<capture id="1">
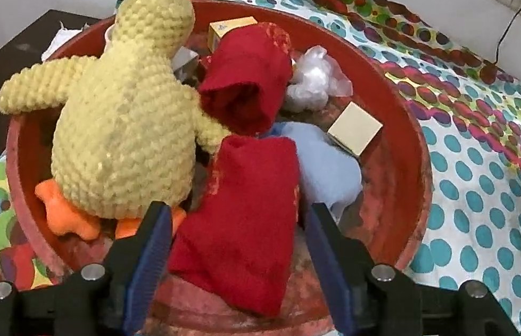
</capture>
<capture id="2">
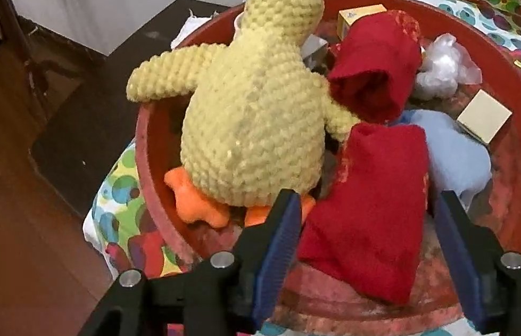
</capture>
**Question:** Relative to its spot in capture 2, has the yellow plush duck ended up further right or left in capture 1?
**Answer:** left

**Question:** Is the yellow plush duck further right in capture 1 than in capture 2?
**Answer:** no

